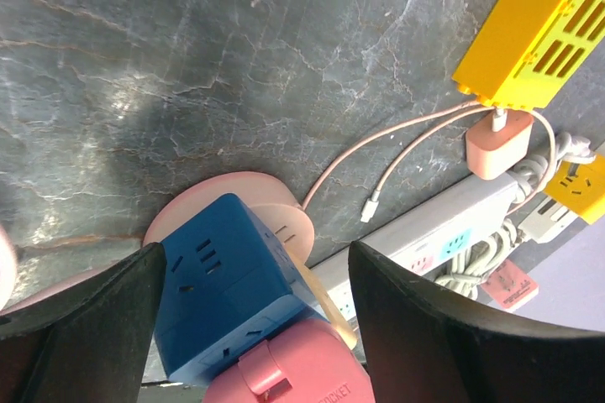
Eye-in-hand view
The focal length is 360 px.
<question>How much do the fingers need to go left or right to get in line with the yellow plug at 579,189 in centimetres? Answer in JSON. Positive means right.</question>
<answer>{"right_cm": 33.6}</answer>
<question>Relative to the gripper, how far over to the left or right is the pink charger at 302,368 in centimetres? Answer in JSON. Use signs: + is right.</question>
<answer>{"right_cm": 1.8}</answer>
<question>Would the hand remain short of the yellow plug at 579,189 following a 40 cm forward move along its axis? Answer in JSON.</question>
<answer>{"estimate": false}</answer>
